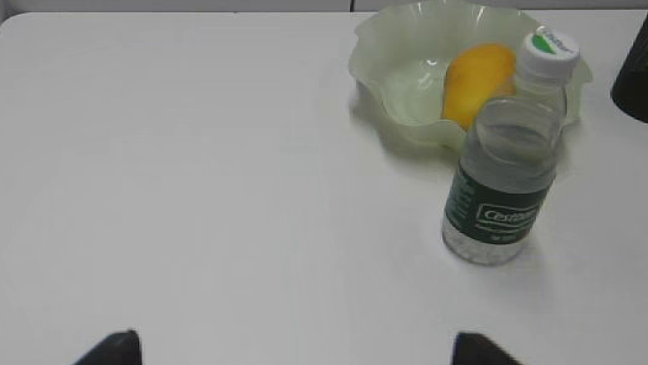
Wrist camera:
[request] Width of the bottle near (505, 173) please.
[reply] I'd put it at 55 mm.
[request] Range to the bottle near (505, 173)?
[reply] Its depth is about 382 mm.
